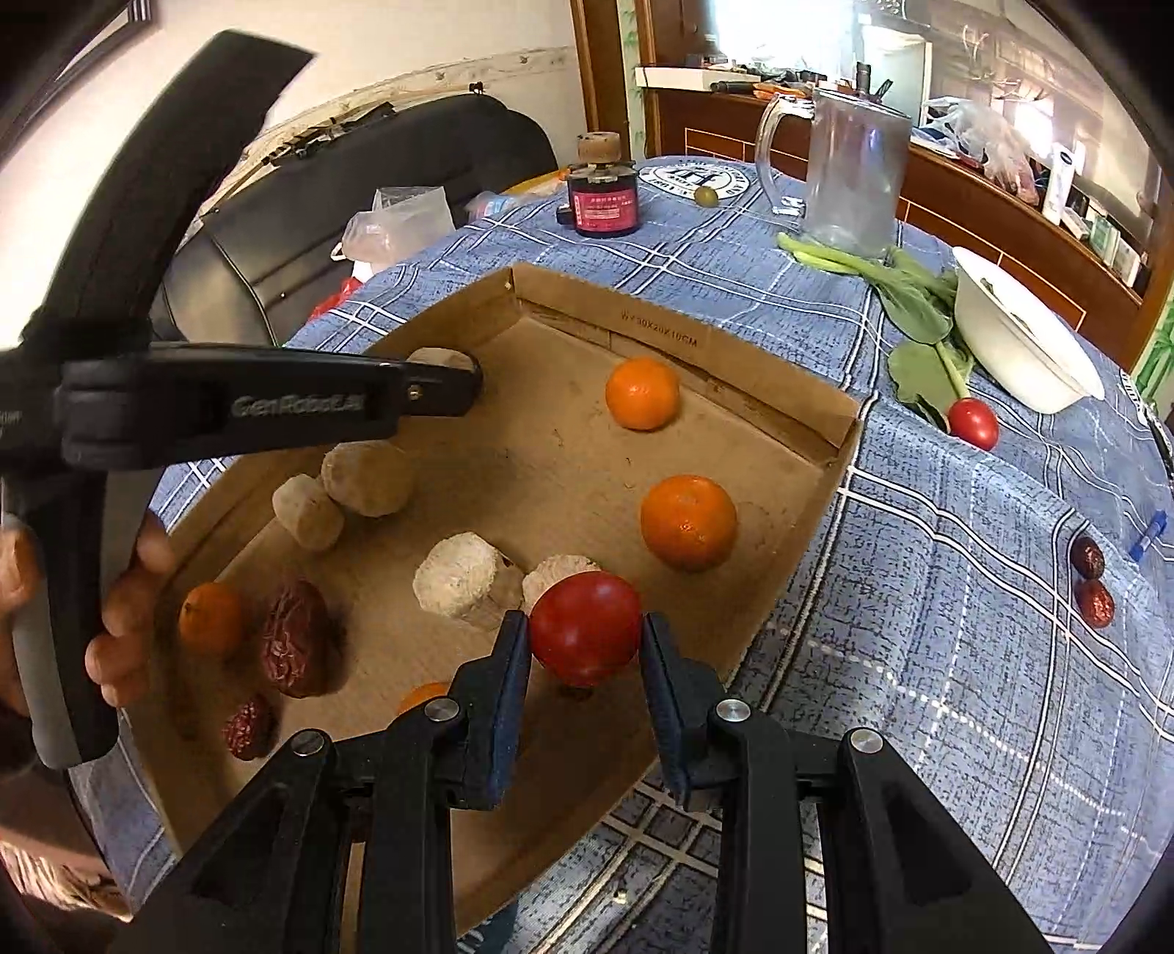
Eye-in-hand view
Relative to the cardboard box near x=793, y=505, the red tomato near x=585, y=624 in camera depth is closer.
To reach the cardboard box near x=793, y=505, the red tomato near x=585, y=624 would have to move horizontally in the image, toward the right.
